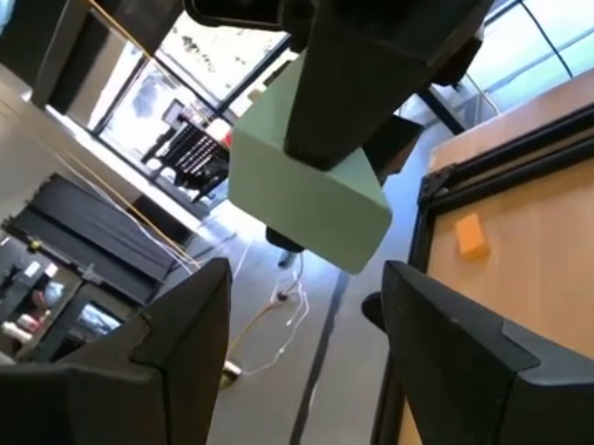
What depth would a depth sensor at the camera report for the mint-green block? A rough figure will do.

I'd estimate 4 inches.

